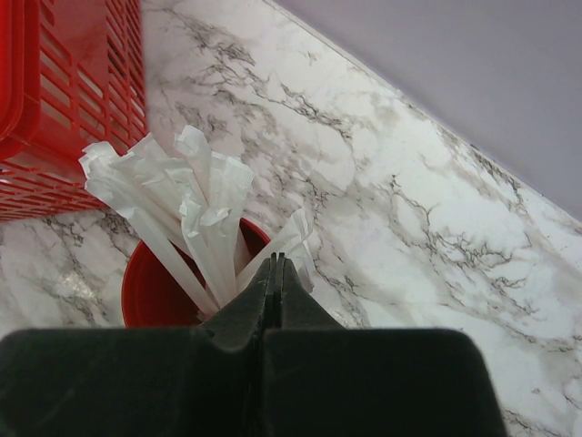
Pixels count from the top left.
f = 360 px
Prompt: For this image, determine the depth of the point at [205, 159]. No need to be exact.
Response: Approximately 7in.

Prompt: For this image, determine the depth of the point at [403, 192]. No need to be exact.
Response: Approximately 15in.

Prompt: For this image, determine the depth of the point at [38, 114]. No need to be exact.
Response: Approximately 7in.

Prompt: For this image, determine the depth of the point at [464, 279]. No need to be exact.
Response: Approximately 14in.

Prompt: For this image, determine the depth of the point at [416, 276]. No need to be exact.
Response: Approximately 15in.

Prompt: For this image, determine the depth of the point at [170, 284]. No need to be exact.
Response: Approximately 11in.

